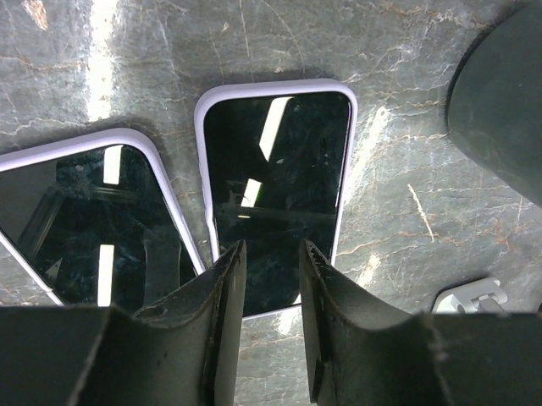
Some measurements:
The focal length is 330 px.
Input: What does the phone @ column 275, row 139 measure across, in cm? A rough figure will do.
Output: 7 centimetres
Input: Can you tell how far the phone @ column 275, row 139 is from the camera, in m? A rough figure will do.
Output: 0.15 metres
